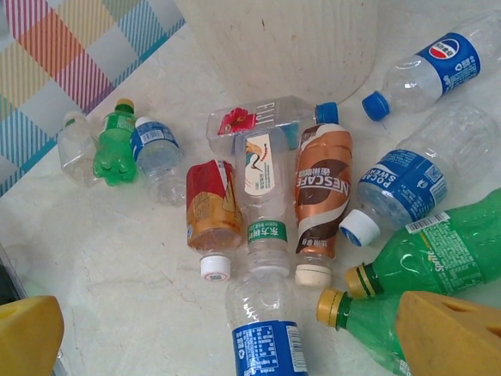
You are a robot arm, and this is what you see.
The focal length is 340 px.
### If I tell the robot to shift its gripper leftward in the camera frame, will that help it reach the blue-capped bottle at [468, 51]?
no

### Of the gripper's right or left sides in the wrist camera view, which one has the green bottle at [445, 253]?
right

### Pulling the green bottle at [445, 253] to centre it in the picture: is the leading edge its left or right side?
left

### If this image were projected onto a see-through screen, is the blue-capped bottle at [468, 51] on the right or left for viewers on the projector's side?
right

